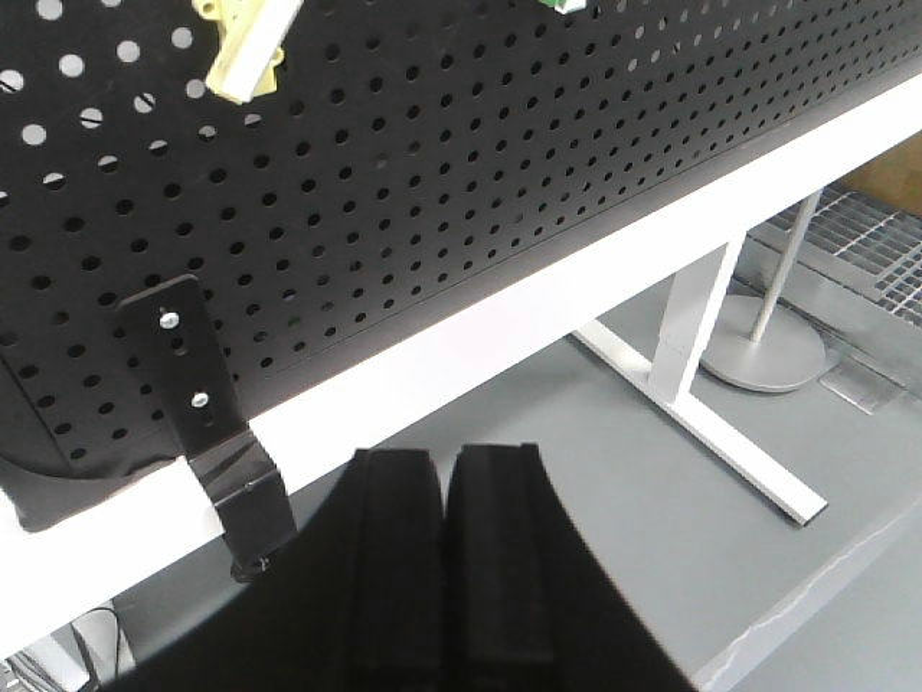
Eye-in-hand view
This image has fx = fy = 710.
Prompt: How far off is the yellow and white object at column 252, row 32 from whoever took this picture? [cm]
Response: 21 cm

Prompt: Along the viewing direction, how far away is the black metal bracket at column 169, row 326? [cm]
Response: 26 cm

